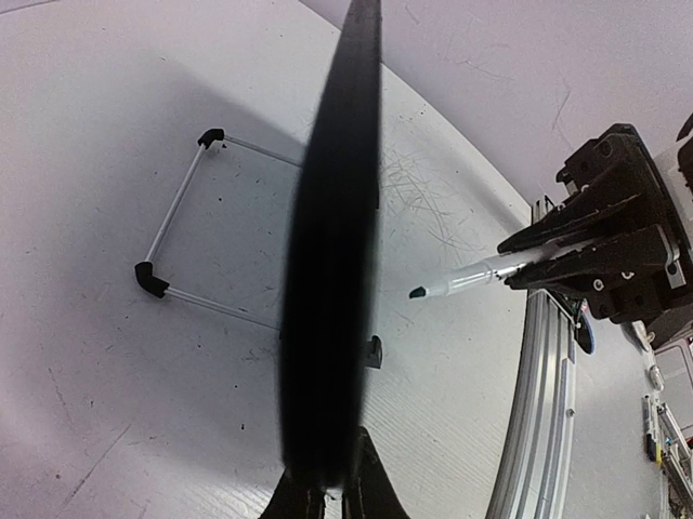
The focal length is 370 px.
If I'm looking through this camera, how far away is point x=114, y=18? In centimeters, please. 32.5 centimeters.
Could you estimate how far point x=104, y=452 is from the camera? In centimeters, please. 14.6 centimeters.
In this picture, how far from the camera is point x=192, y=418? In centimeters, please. 18.2 centimeters.
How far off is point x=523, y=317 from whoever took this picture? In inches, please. 16.6 inches.
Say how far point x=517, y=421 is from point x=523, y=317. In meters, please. 0.151 meters.
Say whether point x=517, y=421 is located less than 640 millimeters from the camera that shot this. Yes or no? Yes.
